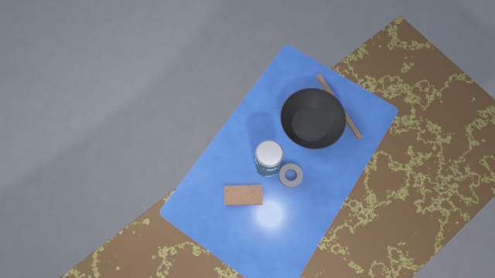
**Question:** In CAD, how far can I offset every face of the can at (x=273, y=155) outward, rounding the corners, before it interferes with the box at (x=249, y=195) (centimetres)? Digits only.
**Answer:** 2.4

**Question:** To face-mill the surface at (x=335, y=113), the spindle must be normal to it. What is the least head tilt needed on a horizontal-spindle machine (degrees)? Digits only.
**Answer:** 37

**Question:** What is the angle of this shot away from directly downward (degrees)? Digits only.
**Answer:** 18

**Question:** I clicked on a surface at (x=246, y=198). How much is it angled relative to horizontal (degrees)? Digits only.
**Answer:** 0

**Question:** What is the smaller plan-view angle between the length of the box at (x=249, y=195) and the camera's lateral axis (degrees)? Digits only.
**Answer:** 2

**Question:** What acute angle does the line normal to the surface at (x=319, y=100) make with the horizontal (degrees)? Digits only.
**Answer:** 38

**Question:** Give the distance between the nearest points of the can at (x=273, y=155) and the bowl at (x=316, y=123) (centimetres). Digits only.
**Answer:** 4.6

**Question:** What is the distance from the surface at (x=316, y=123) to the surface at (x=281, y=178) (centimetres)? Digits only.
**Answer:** 18.5

